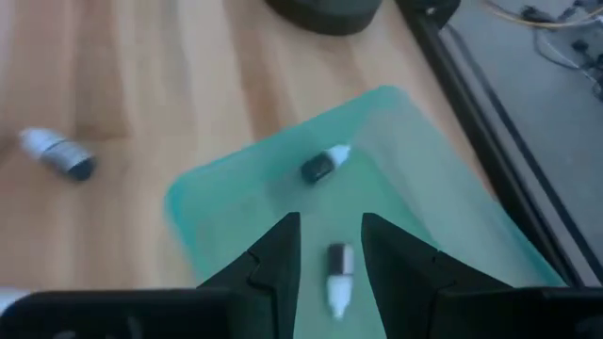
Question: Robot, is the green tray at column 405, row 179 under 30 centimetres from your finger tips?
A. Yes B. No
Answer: A. Yes

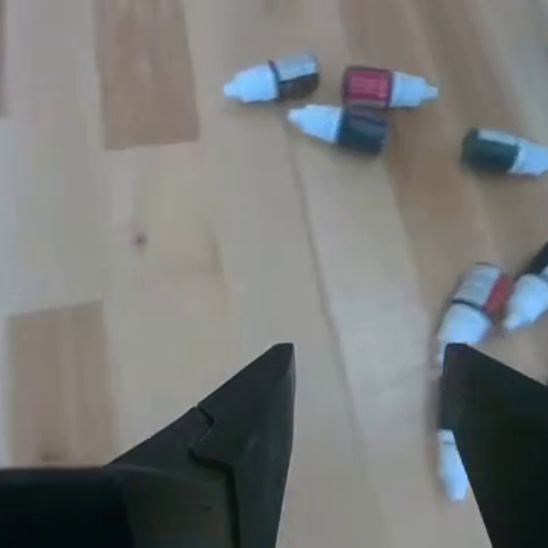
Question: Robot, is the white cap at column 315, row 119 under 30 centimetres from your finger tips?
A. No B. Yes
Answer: B. Yes

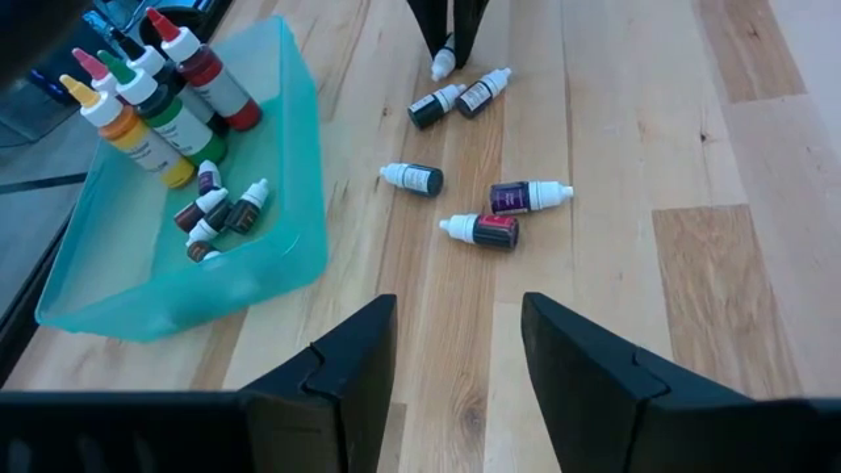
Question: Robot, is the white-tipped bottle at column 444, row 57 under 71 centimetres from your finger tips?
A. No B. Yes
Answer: B. Yes

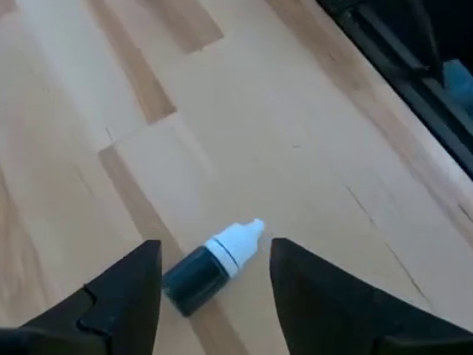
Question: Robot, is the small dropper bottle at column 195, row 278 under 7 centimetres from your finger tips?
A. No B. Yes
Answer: B. Yes

